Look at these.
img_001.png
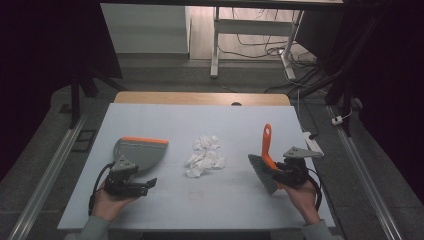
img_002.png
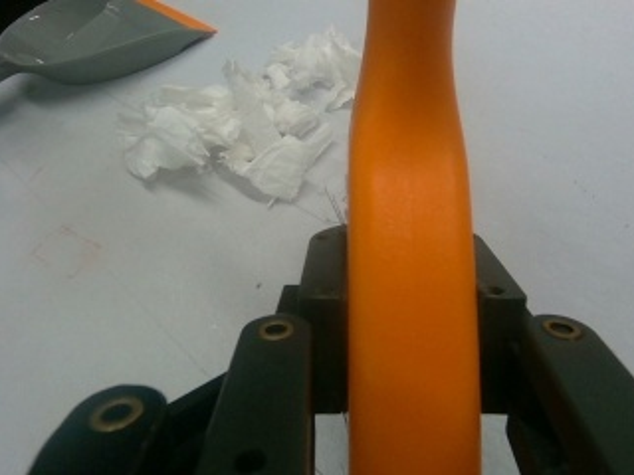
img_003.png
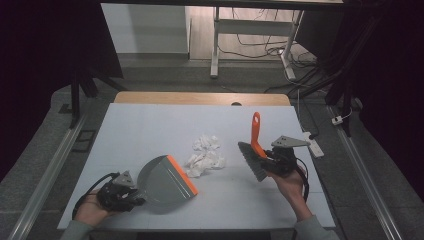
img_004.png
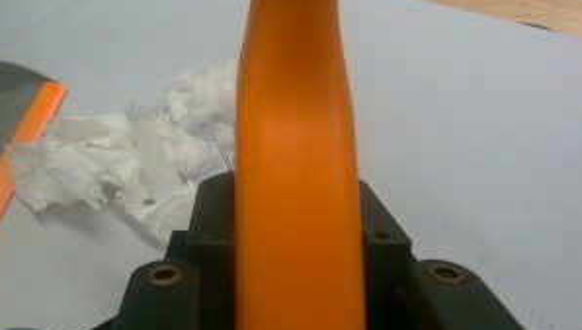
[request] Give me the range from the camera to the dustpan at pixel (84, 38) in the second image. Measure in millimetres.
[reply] It's 450 mm away.
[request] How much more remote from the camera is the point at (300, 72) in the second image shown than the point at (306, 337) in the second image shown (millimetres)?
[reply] The point at (300, 72) in the second image shown is farther by 228 mm.
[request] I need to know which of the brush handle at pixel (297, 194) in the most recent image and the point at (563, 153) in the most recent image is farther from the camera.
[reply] The point at (563, 153) in the most recent image, by depth.
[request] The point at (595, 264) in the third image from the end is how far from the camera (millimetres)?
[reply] Somewhere near 179 mm.
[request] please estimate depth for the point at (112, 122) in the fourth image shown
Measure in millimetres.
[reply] Looks like 269 mm.
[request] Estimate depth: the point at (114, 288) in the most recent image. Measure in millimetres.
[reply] Roughly 212 mm from the viewpoint.
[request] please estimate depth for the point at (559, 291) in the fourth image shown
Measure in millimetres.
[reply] Maybe 210 mm.
